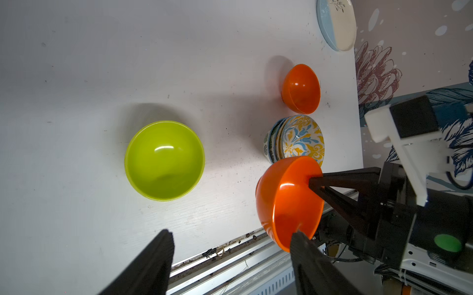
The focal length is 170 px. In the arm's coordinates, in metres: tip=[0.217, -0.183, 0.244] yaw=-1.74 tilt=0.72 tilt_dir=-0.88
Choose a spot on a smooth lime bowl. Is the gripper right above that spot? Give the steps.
Smooth lime bowl: pixel (165, 156)
Where the gripper would land: (173, 183)
Error right in the picture: about -0.011 m
Error up in the picture: about 0.043 m
Picture right, in the arm's axes = (cos(yaw), sin(yaw)) = (cos(-1.74), sin(-1.74)) = (-0.168, -0.986)
Picture up, in the arm's axes = (-sin(yaw), cos(yaw)) = (0.986, -0.168)
Move = error right * picture right + error up * picture up = -0.011 * (-0.168, -0.986) + 0.043 * (0.986, -0.168) = (0.044, 0.004) m
New position = tip + move = (0.217, -0.183) + (0.044, 0.004) = (0.261, -0.179) m
Distance to move = sqrt(0.044^2 + 0.004^2) = 0.044 m
Lined up (within 0.02 m)? 0.044 >= 0.02, so no
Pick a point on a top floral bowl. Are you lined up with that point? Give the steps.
Top floral bowl: pixel (301, 135)
Where the gripper would land: (173, 183)
Error right in the picture: about 0.252 m
Error up in the picture: about 0.083 m
Picture right, in the arm's axes = (cos(yaw), sin(yaw)) = (cos(-1.74), sin(-1.74)) = (-0.168, -0.986)
Picture up, in the arm's axes = (-sin(yaw), cos(yaw)) = (0.986, -0.168)
Move = error right * picture right + error up * picture up = 0.252 * (-0.168, -0.986) + 0.083 * (0.986, -0.168) = (0.040, -0.262) m
New position = tip + move = (0.217, -0.183) + (0.040, -0.262) = (0.257, -0.445) m
Distance to move = sqrt(0.040^2 + (-0.262)^2) = 0.265 m
Lined up (within 0.02 m)? 0.265 >= 0.02, so no
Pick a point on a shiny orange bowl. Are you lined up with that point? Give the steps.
Shiny orange bowl: pixel (301, 86)
Where the gripper would land: (173, 183)
Error right in the picture: about 0.308 m
Error up in the picture: about 0.208 m
Picture right, in the arm's axes = (cos(yaw), sin(yaw)) = (cos(-1.74), sin(-1.74)) = (-0.168, -0.986)
Picture up, in the arm's axes = (-sin(yaw), cos(yaw)) = (0.986, -0.168)
Move = error right * picture right + error up * picture up = 0.308 * (-0.168, -0.986) + 0.208 * (0.986, -0.168) = (0.153, -0.339) m
New position = tip + move = (0.217, -0.183) + (0.153, -0.339) = (0.370, -0.522) m
Distance to move = sqrt(0.153^2 + (-0.339)^2) = 0.372 m
Lined up (within 0.02 m)? 0.372 >= 0.02, so no
